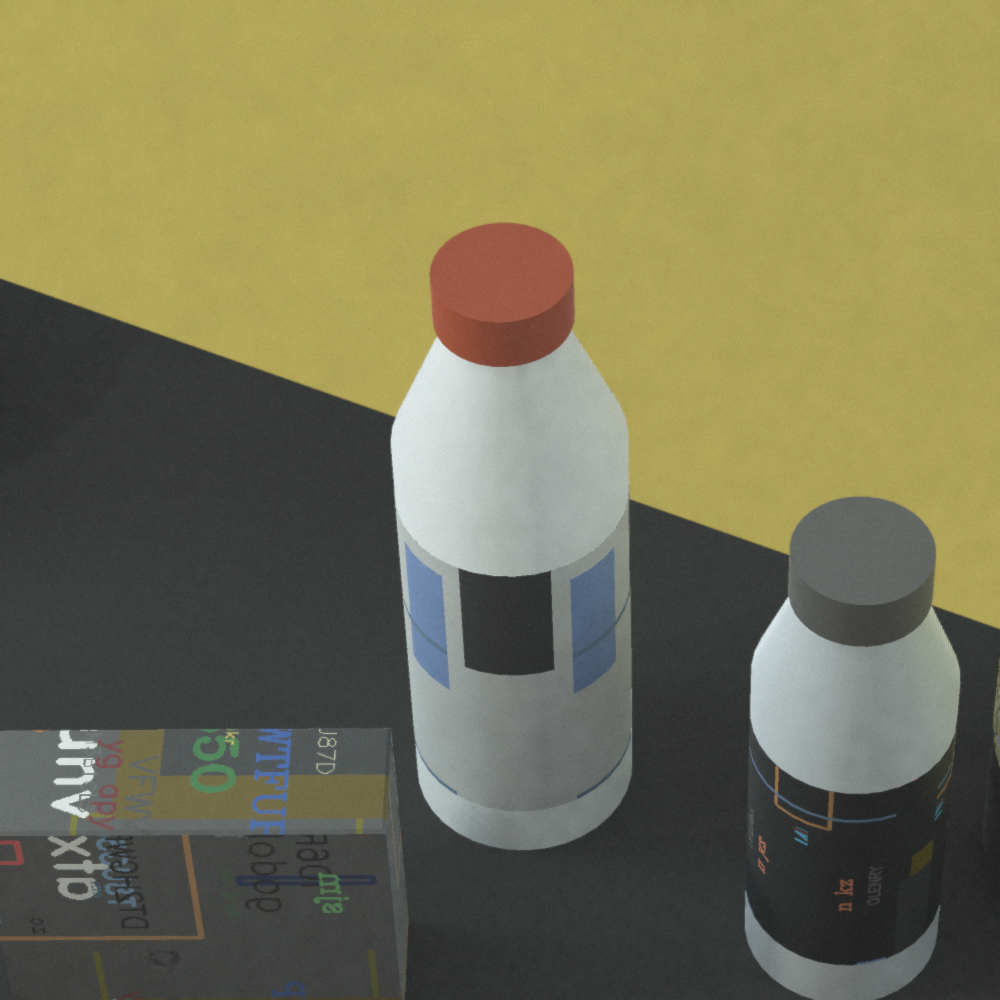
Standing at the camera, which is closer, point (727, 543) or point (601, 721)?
point (601, 721)

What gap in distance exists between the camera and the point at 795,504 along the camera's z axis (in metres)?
1.94

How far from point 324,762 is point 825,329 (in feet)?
4.19

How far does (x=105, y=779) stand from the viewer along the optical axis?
0.78 meters

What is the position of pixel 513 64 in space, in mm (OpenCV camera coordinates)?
(8, -264, 2194)

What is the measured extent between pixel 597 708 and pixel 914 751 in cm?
9.4

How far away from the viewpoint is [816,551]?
74.2cm

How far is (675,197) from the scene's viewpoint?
6.919 ft

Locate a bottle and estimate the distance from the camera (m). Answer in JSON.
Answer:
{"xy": [514, 551], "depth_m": 0.777}

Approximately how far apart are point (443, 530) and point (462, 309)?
57mm

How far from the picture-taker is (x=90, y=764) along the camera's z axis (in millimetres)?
785

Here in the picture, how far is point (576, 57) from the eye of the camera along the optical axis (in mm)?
2197

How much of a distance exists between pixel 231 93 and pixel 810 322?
0.40m

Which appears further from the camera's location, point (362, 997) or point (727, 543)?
point (727, 543)

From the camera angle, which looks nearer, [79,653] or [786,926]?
[786,926]

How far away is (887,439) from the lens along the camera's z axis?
6.469ft

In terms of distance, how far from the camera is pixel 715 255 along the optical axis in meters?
2.08

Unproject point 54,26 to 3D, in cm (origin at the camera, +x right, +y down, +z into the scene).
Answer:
(-27.5, -29.2, 223.3)
